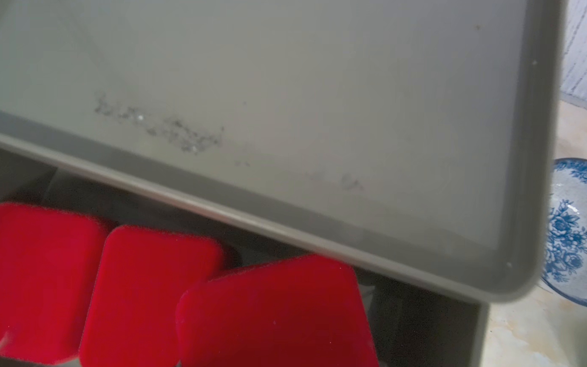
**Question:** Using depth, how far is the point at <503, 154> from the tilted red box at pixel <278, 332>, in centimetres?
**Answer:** 8.3 centimetres

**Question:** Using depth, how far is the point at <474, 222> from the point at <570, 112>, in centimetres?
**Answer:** 37.6 centimetres

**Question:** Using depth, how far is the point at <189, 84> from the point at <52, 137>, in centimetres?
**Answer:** 4.7 centimetres

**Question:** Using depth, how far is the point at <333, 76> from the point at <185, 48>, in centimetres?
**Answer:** 5.3 centimetres

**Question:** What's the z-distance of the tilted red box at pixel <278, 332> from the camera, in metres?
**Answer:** 0.075 metres

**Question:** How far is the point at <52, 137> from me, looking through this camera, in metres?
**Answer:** 0.091 metres

